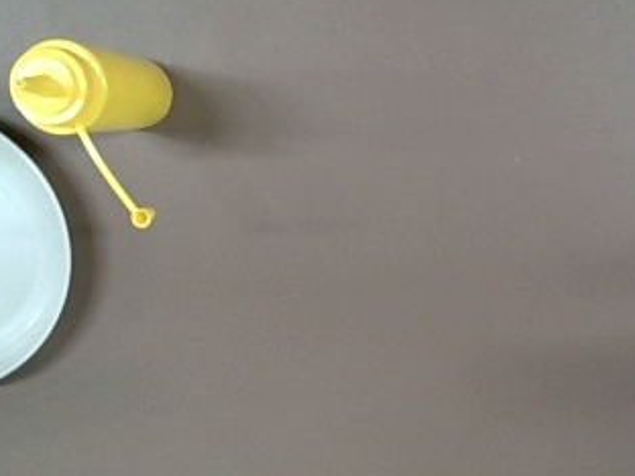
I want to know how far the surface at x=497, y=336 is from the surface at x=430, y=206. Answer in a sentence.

Measured in 3D, the distance from the surface at x=497, y=336 to the surface at x=430, y=206 is 0.105 m.

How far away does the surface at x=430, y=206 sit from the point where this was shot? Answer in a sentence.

The z-distance from the camera to the surface at x=430, y=206 is 0.541 m.

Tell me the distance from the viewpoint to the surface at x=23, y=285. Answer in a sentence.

The surface at x=23, y=285 is at a depth of 0.573 m.

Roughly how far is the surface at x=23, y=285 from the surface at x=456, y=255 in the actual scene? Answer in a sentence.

distance from the surface at x=23, y=285 to the surface at x=456, y=255 is roughly 0.302 m

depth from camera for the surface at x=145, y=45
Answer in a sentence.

Measured from the camera, the surface at x=145, y=45 is 0.542 m away.

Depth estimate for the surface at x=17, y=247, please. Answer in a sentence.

Measured from the camera, the surface at x=17, y=247 is 0.569 m away.

